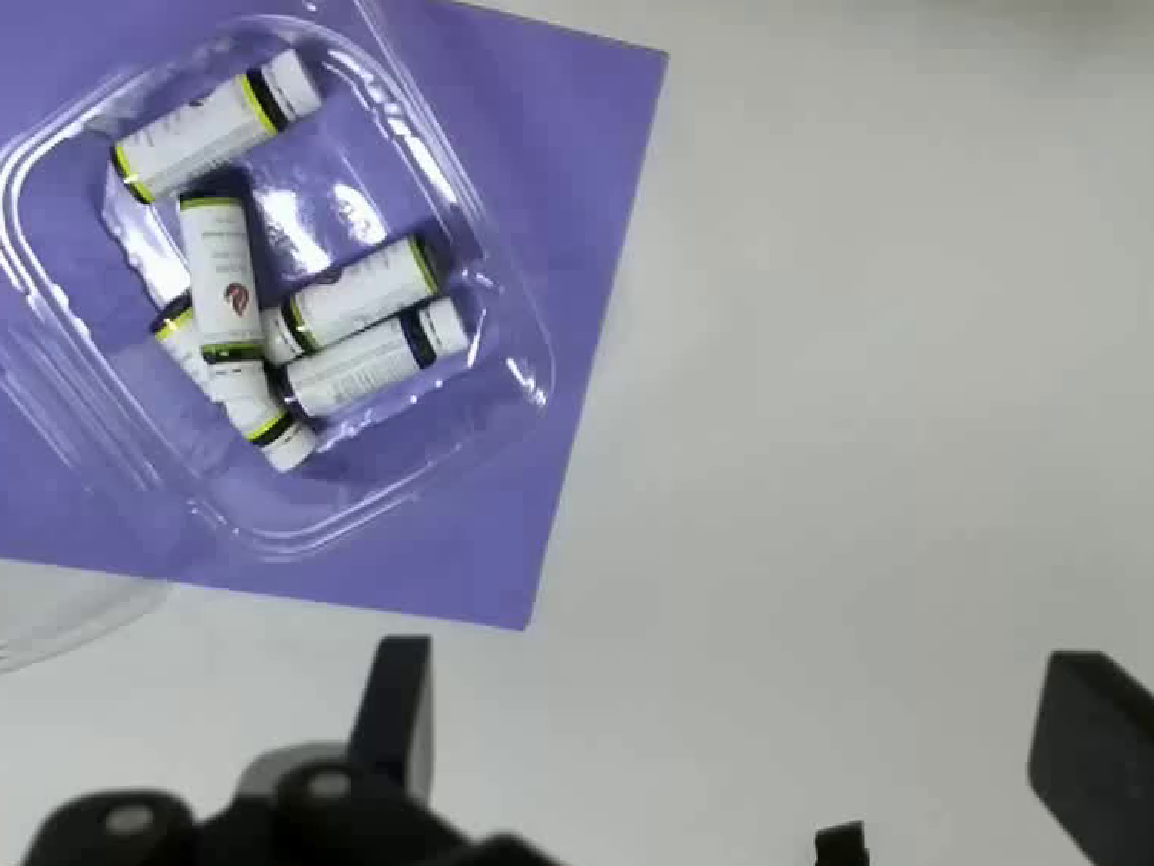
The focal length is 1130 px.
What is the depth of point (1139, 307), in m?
0.501
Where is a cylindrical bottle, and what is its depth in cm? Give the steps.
Position in the image: (212, 128)
Opposite edges: (120, 179), (311, 77)
Apparent size = √((311 − 120)² + (179 − 77)²) = 217 px
Physical size ≈ 7.9 cm
Distance from the camera = focal length × physical size / apparent size = 1130 × 7.9 / 217 = 41.1 cm
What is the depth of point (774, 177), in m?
0.460
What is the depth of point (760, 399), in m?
0.503
